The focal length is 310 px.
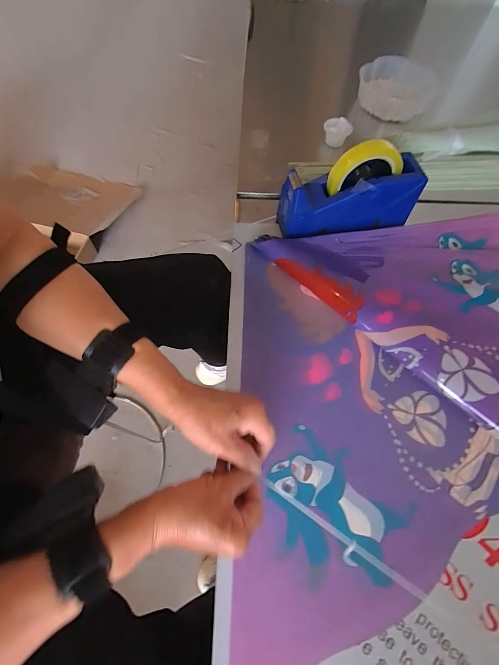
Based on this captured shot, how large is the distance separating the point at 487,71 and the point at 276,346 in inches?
54.07

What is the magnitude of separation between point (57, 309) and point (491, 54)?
1.485 m

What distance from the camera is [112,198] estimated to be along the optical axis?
1.156m

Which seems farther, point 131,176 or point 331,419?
point 131,176

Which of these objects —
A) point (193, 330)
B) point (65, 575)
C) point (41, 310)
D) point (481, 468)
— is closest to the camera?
point (65, 575)

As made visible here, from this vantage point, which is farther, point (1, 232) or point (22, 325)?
point (22, 325)

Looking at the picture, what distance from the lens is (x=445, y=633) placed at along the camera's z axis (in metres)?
0.295

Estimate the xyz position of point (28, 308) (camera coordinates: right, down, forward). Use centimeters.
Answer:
(-19.2, -2.1, 26.7)

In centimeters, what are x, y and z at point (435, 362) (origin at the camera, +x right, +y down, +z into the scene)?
(23.2, 3.7, 38.3)

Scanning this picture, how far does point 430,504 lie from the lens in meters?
0.342

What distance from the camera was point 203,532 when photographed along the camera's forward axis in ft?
0.844

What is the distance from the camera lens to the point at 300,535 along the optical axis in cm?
32.8

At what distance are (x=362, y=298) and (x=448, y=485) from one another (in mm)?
244

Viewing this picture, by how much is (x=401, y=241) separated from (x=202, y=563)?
0.766 meters

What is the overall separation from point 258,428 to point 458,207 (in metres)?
0.526

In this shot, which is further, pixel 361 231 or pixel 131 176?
pixel 131 176

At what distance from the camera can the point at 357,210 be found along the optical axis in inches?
17.96

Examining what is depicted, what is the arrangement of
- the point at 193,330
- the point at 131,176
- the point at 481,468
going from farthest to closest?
the point at 131,176 → the point at 193,330 → the point at 481,468

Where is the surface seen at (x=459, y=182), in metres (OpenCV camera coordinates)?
(0.378, -0.270, 0.552)

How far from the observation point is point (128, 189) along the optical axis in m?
1.150

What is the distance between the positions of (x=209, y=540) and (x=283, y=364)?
21.8 centimetres

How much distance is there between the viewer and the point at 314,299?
17.53 inches

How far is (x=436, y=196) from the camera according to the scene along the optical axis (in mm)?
541
